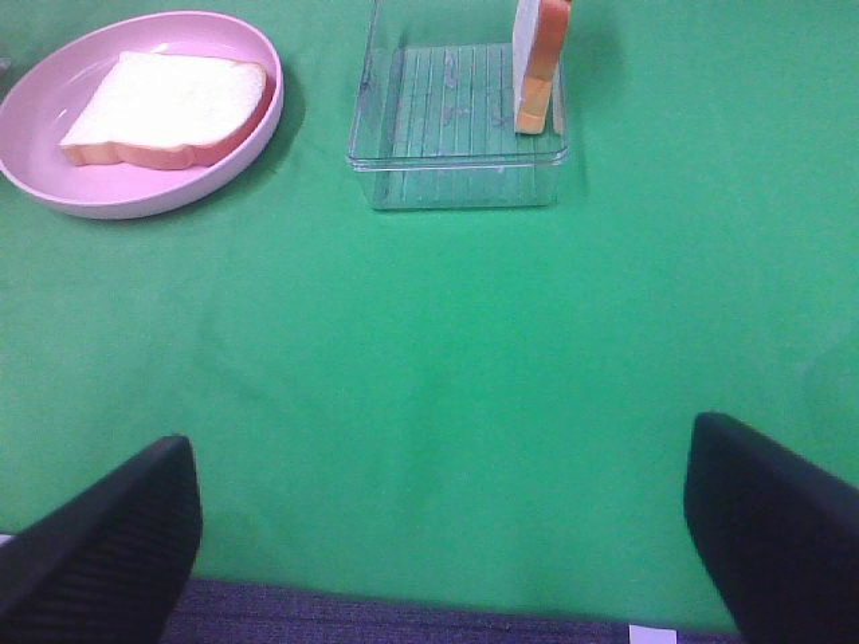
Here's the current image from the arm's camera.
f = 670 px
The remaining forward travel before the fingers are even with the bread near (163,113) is 0.379 m.
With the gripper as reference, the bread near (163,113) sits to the left.
